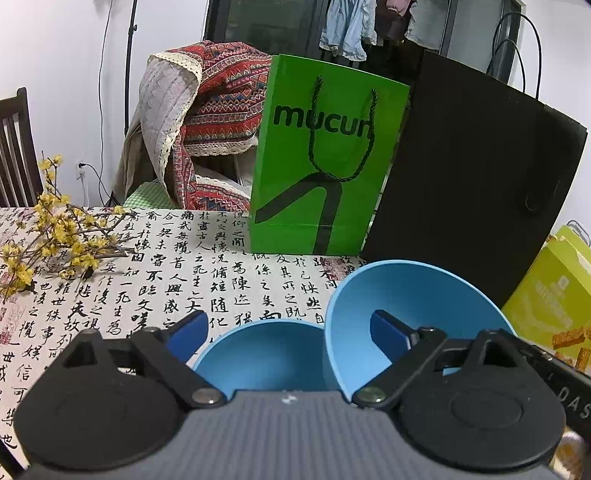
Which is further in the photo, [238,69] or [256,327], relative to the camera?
[238,69]

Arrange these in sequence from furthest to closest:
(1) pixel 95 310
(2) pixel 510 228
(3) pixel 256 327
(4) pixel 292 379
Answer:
(2) pixel 510 228 > (1) pixel 95 310 > (4) pixel 292 379 > (3) pixel 256 327

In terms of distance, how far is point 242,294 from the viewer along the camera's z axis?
0.352 meters

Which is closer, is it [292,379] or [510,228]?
[292,379]

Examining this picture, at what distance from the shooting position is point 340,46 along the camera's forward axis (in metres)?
1.967

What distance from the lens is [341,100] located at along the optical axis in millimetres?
310

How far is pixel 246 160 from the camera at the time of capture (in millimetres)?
1020

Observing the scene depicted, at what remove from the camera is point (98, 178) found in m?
1.378

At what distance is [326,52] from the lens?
2052mm

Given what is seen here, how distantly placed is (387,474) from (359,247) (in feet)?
1.419

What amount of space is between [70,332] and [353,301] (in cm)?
31.2

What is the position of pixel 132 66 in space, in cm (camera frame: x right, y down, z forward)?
(-88.1, -95.0, 113.2)

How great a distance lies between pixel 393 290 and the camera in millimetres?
214

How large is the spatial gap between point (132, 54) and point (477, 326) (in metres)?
1.736

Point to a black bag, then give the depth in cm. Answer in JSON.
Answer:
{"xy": [471, 189], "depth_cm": 32.6}

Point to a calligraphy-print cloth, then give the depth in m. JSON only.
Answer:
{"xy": [161, 272], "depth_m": 0.352}

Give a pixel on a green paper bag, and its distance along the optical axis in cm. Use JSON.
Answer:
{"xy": [327, 162], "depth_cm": 35.5}

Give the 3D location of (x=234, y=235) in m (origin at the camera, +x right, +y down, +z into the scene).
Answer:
(-0.098, -0.007, 0.448)

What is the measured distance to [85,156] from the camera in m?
1.248

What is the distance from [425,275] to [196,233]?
0.348 meters
